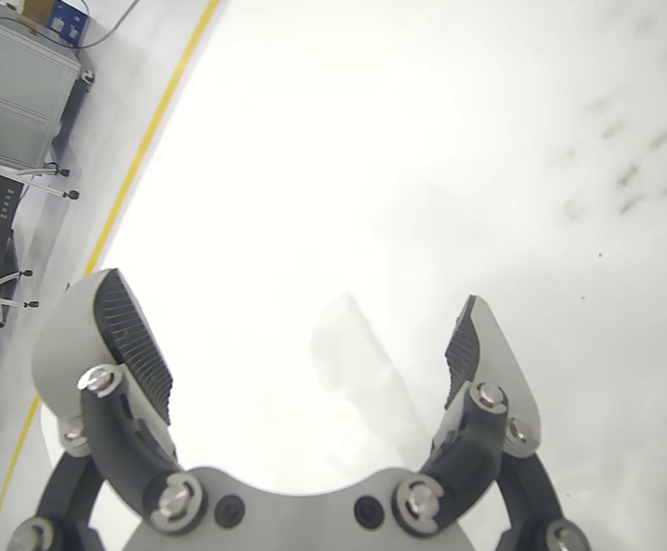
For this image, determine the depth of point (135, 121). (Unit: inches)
roughly 73.0in
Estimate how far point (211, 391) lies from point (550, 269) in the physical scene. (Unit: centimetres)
roughly 22.5cm
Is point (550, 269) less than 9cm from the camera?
no
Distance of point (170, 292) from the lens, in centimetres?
roughly 27.3cm
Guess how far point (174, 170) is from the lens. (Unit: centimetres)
roughly 29.0cm
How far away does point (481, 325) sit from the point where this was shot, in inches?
roughly 4.1in
